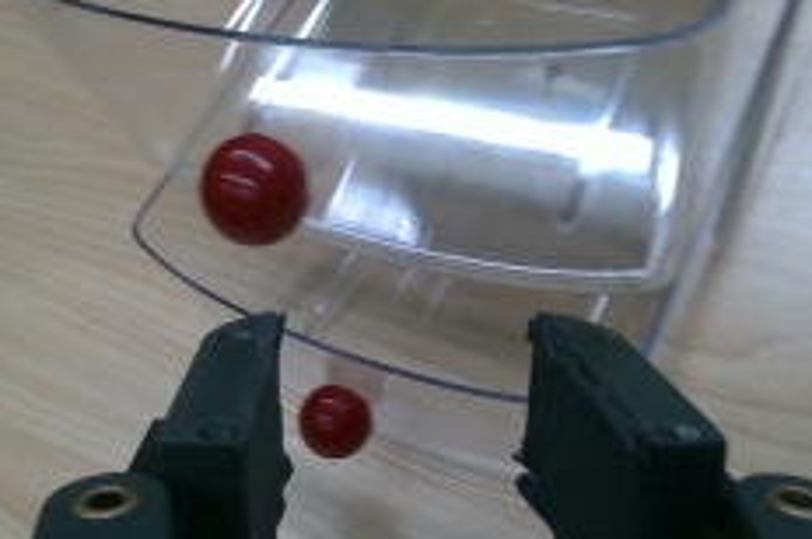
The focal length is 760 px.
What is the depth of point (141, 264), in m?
0.269
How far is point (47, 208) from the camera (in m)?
0.300
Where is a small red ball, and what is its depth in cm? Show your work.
Pixel: (334, 411)
Edge pixels: (299, 421), (369, 421)
Size in pixels = 369 − 299 = 70 px
Actual size ≈ 1.6 cm
Depth = focal length × actual size ÷ size in pixels = 760 × 1.6 ÷ 70 = 17.4 cm
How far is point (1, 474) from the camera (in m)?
0.217
